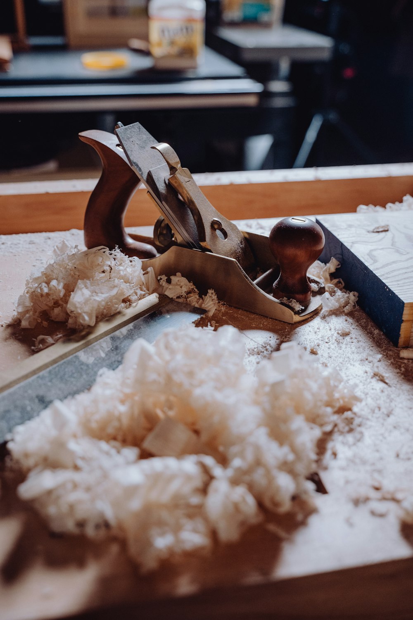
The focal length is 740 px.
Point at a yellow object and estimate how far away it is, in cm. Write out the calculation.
Pixel: (104, 60)
Edge pixels: (81, 59), (127, 60)
Span in the image = √((127 - 81)² + (60 - 59)²) = 46 px
Actual span ≈ 7.6 cm
Distance from the camera = focal length × actual span / span in the image = 740 × 7.6 / 46 = 122.3 cm
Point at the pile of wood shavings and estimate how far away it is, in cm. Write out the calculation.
Pixel: (174, 482)
Edge pixels: (18, 492), (352, 395)
Span in the image = √((352 - 18)² + (492 - 395)²) = 348 px
Actual span ≈ 22.0 cm
Distance from the camera = focal length × actual span / span in the image = 740 × 22.0 / 348 = 46.8 cm
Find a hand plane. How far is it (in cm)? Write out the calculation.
Pixel: (198, 230)
Edge pixels: (79, 136), (321, 305)
Span in the image = √((321 - 79)² + (305 - 136)²) = 295 px
Actual span ≈ 24.8 cm
Distance from the camera = focal length × actual span / span in the image = 740 × 24.8 / 295 = 62.2 cm
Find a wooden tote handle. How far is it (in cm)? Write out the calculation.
Pixel: (111, 199)
Edge pixels: (101, 131), (126, 253)
Span in the image = √((126 - 101)² + (253 - 131)²) = 125 px
Actual span ≈ 11.1 cm
Distance from the camera = focal length × actual span / span in the image = 740 × 11.1 / 125 = 65.7 cm
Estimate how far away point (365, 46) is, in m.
1.816
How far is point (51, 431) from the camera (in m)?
0.472
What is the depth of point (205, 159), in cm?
117.8
